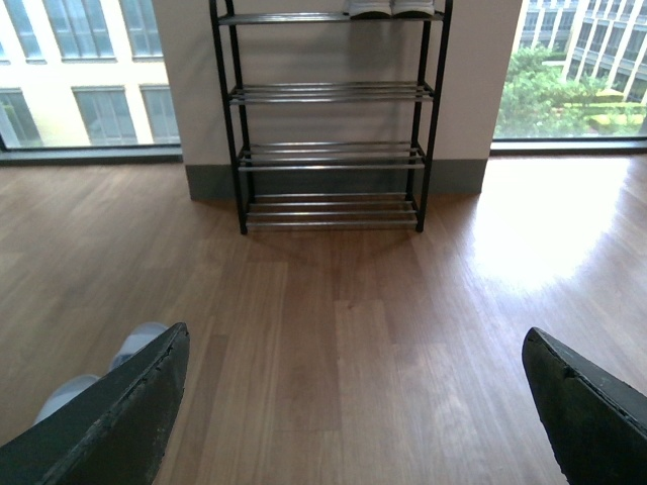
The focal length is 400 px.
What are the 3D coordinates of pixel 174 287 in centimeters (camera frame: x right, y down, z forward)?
(-34.8, 9.3, 93.4)

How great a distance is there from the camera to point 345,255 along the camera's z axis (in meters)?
1.054

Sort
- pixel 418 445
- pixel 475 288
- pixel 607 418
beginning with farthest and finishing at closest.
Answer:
pixel 475 288 > pixel 418 445 > pixel 607 418

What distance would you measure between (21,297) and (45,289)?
0.048m

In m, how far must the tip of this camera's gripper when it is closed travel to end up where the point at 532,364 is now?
0.043

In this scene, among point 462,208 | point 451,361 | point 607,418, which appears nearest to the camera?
point 607,418

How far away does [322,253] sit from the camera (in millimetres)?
1063

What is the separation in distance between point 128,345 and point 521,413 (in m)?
0.716

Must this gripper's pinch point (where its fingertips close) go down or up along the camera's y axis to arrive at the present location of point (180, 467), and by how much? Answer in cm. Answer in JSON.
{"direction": "down", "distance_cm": 29.9}

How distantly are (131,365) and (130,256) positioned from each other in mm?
1079

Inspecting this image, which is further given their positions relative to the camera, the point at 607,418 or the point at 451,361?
the point at 451,361

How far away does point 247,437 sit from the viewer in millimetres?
623

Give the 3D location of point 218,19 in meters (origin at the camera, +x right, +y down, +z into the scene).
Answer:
(-0.234, -0.509, 0.892)

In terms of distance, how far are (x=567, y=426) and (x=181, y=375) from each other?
84mm

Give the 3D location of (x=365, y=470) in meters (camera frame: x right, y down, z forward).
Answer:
(0.060, 0.322, 0.577)

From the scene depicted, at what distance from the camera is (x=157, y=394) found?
81mm

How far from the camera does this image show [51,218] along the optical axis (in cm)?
123.0

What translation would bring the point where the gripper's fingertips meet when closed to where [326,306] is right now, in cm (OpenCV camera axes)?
(-0.3, 10.7, 77.7)

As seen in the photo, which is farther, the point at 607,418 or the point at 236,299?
the point at 236,299

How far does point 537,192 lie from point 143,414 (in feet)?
5.026

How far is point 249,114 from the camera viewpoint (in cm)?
121.6

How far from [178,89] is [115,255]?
0.511 metres

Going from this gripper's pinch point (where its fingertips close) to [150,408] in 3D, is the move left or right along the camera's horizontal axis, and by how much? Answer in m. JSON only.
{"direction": "left", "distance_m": 0.042}

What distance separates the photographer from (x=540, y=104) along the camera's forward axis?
1574 mm

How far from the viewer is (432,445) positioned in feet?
1.998

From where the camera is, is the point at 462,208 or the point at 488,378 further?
the point at 462,208

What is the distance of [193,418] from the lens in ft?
2.122
